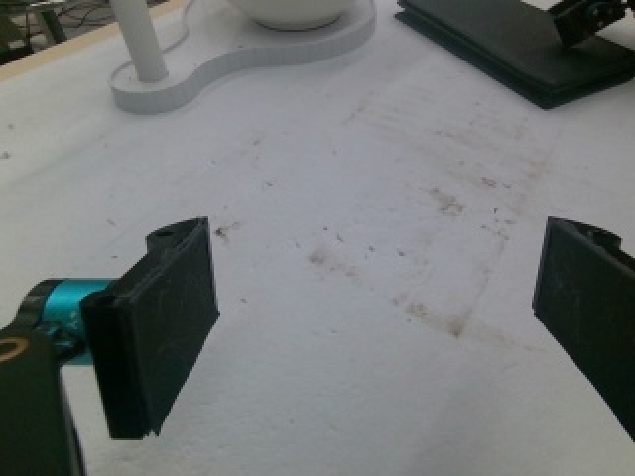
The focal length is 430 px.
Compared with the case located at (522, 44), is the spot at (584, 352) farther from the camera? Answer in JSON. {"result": false}
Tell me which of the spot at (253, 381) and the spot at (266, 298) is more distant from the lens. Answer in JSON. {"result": "spot at (266, 298)"}
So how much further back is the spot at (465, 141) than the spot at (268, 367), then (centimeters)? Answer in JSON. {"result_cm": 10.3}
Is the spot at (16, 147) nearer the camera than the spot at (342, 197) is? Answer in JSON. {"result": false}
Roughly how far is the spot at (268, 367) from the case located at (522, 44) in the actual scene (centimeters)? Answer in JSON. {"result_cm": 30.2}
